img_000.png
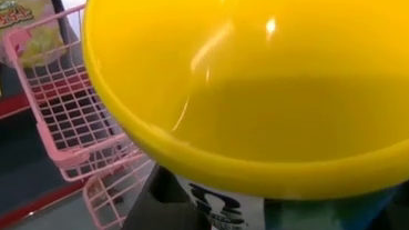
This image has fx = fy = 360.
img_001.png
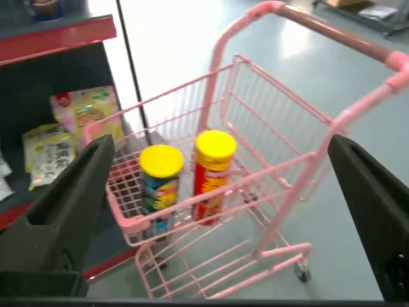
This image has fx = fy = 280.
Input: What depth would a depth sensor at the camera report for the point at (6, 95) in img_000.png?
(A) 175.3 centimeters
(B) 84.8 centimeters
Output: (B)
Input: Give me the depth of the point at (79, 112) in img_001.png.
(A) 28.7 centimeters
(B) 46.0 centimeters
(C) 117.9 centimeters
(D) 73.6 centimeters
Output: (D)
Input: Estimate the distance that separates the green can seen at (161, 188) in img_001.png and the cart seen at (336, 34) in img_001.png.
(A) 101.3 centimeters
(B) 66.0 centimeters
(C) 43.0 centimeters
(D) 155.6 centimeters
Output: (C)
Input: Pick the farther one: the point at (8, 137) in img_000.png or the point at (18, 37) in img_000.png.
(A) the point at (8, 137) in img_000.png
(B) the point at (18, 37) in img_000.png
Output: (A)
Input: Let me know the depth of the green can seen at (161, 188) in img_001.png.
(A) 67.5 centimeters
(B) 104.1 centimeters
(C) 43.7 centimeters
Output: (C)
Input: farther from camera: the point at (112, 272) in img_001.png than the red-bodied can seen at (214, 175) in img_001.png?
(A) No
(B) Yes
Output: (B)
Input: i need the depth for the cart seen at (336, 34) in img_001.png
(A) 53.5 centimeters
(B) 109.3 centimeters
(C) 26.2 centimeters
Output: (A)
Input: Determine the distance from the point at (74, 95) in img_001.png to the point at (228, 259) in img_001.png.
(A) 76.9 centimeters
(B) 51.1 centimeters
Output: (A)
